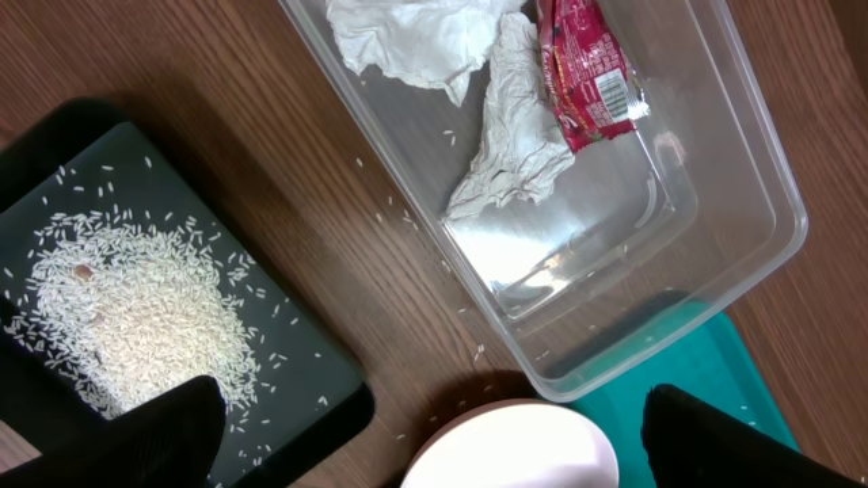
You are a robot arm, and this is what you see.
How far should the hand move laterally to line up with the red wrapper? -> Right by 9.4 centimeters
What is the forward (approach-axis) distance from the jaw tips to the red wrapper? -> 23.3 centimeters
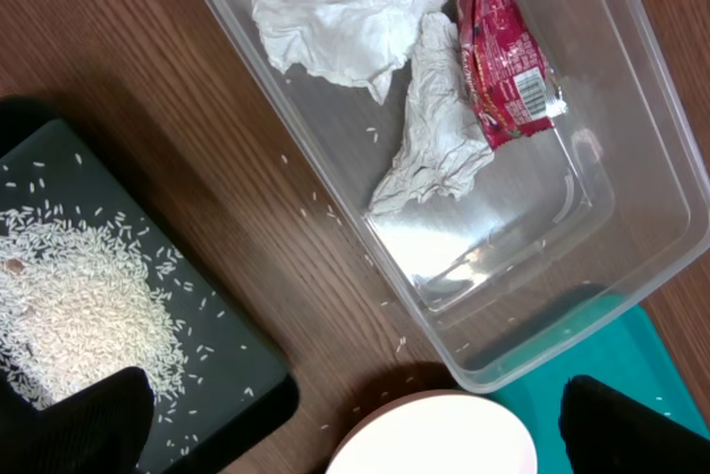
How far should the hand move laterally to line up with the red wrapper? -> Right by 9.6 centimeters
What is the forward (approach-axis) distance from the jaw tips to the red wrapper? -> 23.1 centimeters
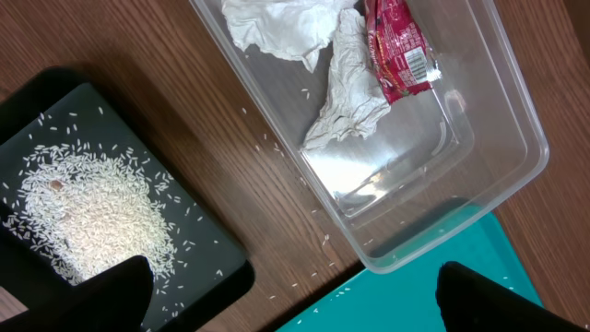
How far should the hand move laterally to line up with the red wrapper? -> Right by 9.6 centimeters
What is the forward (approach-axis) distance from the jaw tips to the teal tray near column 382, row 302? -> 19.2 centimeters
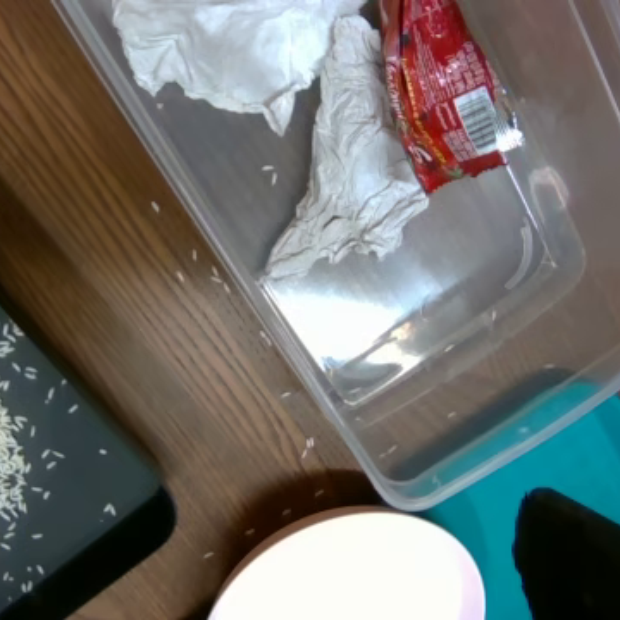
How far should the hand move laterally to line up with the red wrapper? -> Right by 10.6 centimeters
What is the forward (approach-axis) distance from the jaw tips to the red wrapper? -> 22.6 centimeters
